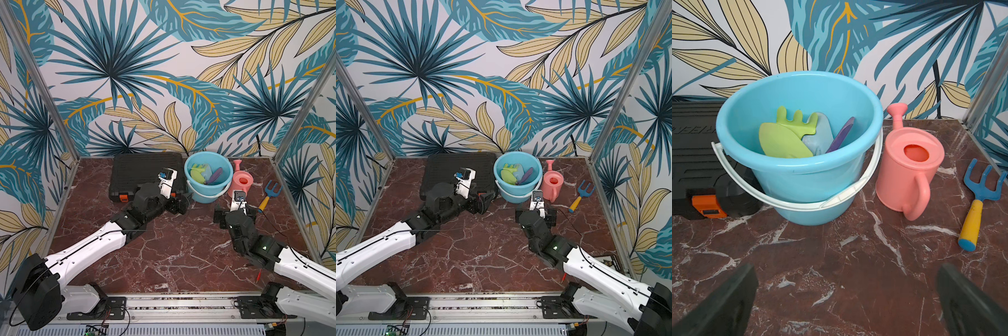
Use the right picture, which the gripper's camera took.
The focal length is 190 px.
the green trowel at (783, 143) camera distance: 32.1 centimeters
deeper of point (949, 156) and point (713, 282): Point (949, 156)
point (886, 306) distance to camera: 26.7 centimeters
